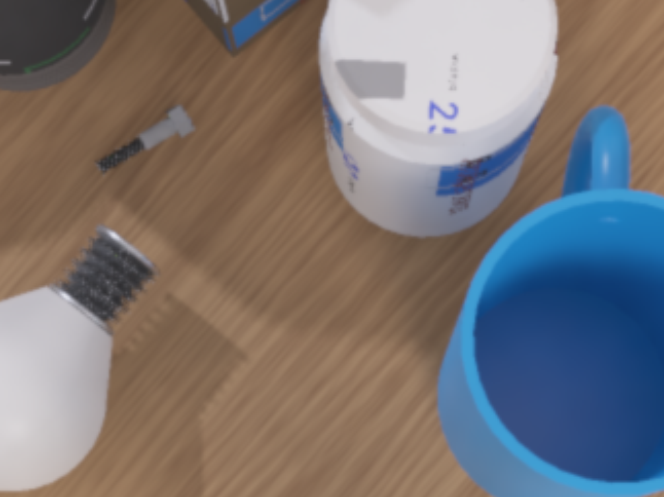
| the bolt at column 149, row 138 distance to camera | 45.4 centimeters. |
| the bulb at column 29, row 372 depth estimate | 38.7 centimeters. |
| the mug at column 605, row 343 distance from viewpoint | 43.7 centimeters. |
